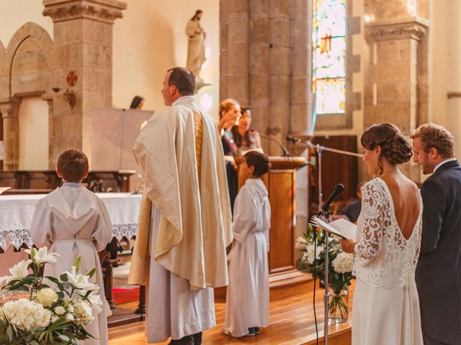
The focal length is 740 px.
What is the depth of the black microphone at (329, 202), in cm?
405.9
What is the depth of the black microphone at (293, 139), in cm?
945.7
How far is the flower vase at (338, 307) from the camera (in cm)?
652.3
